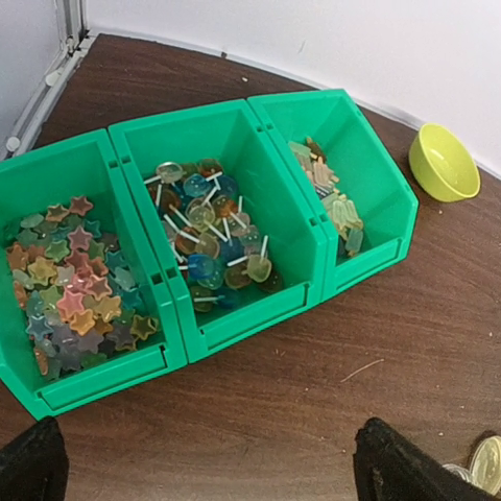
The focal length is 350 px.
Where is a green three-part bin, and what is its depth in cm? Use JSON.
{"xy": [32, 188], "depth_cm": 25.6}
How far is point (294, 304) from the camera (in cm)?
27.3
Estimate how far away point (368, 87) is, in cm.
42.4
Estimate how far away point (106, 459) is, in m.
0.241
